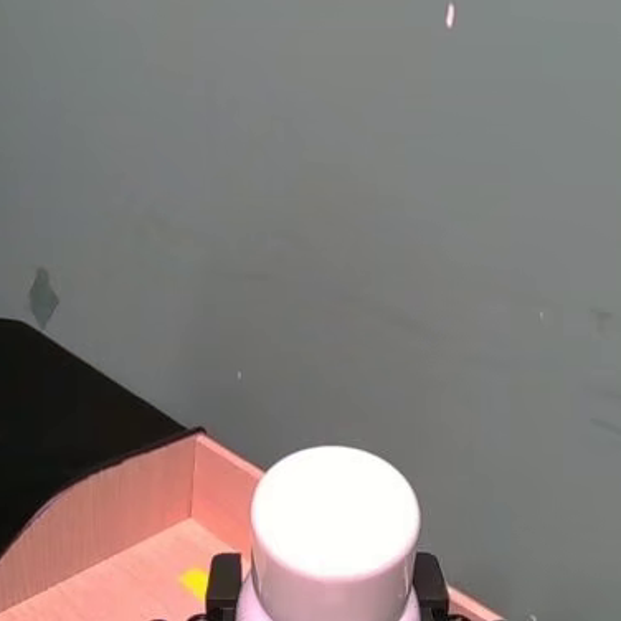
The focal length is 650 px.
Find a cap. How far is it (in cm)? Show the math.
Position in the image: (334, 511)
Opposite edges: (253, 545), (415, 545)
Span in pixels = 415 - 253 = 162 px
True span ≈ 3.1 cm
Depth = focal length * true span / span in pixels = 650 * 3.1 / 162 = 12.4 cm
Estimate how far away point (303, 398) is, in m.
0.527
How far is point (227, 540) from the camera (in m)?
0.354
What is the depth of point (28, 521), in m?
0.290
